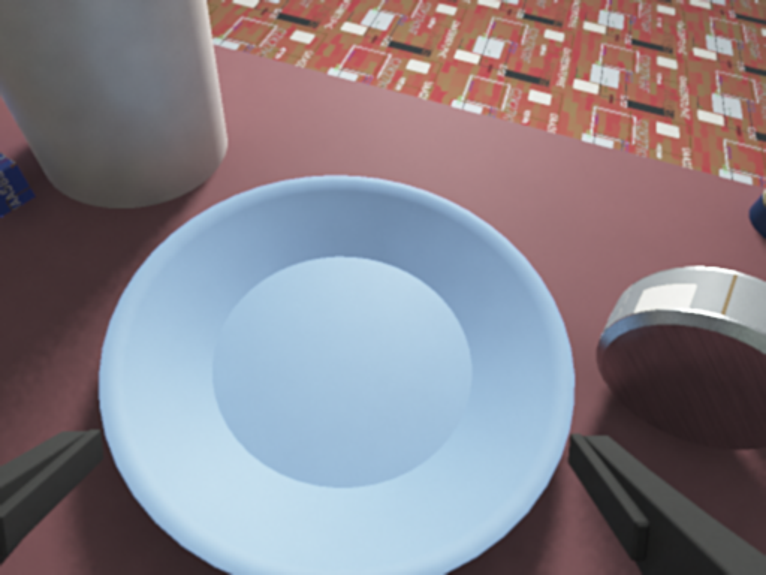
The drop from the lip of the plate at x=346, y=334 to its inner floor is 2.1 cm.
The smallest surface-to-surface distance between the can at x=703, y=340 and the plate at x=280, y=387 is 1.1 cm.
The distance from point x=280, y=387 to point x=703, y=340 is 18.2 cm.
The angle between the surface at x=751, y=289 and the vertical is 82°.
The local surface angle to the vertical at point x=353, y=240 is 62°.
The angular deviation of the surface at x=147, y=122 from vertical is 1°.
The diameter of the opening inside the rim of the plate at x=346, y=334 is 20.5 cm.
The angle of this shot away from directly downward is 36°.
